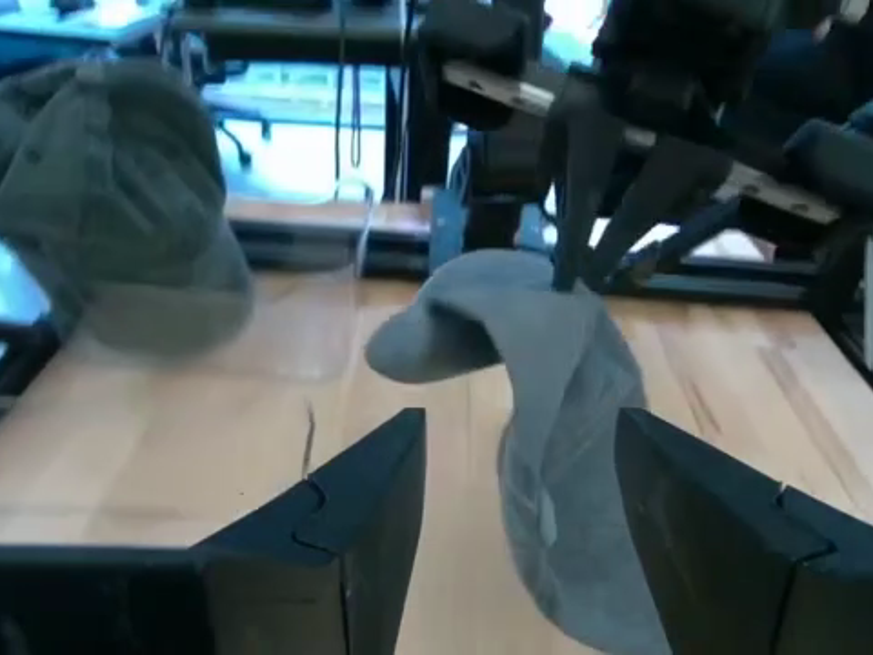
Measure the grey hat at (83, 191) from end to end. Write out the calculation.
True size ≈ 20.0 cm
Endpoints: (53, 67), (122, 347)
Size in pixels = √((122 − 53)² + (347 − 67)²) = 288 px
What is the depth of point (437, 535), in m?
0.381
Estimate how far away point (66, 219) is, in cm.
37.2
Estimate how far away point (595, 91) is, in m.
0.230
